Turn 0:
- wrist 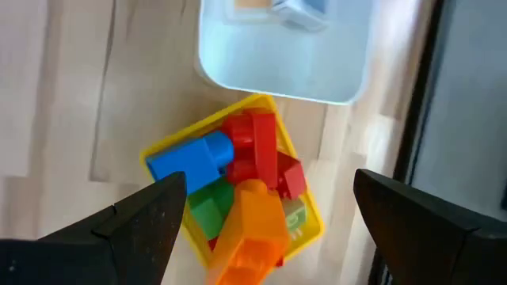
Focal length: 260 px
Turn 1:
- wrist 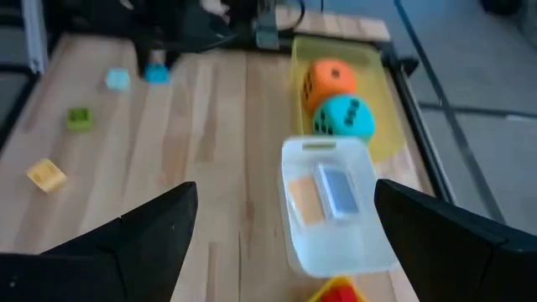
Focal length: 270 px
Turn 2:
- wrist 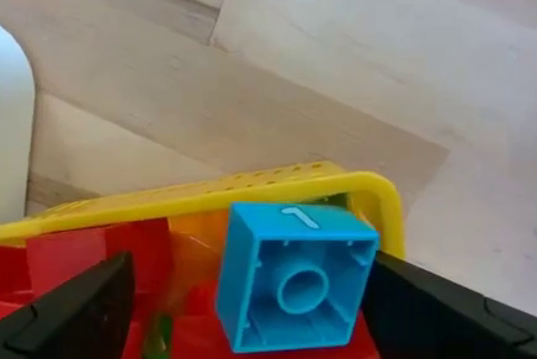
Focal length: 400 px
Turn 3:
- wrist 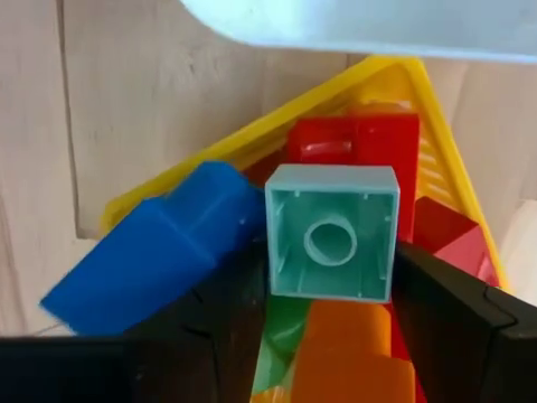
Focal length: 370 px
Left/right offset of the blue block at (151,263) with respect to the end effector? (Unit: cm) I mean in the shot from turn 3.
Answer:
left 4.6 cm
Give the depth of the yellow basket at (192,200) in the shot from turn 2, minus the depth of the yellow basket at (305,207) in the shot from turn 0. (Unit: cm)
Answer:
-13.5 cm
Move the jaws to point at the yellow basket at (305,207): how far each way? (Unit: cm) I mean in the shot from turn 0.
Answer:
right 4.0 cm, then down 9.1 cm
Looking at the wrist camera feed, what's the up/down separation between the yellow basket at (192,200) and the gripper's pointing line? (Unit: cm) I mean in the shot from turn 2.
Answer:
up 1.8 cm
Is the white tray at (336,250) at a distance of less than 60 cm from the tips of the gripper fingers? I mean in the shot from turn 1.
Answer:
yes
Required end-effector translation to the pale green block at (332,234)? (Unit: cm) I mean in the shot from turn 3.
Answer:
left 0.2 cm, then up 1.5 cm, then back 1.3 cm
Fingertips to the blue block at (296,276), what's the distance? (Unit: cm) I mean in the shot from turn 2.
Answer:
about 1.4 cm
